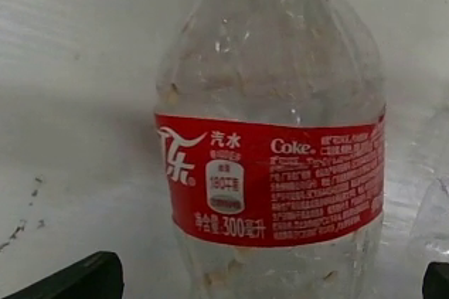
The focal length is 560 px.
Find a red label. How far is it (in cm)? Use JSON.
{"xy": [252, 184], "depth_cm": 12.8}
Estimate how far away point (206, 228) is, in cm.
13.8
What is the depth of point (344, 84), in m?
0.127
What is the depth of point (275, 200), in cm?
12.9
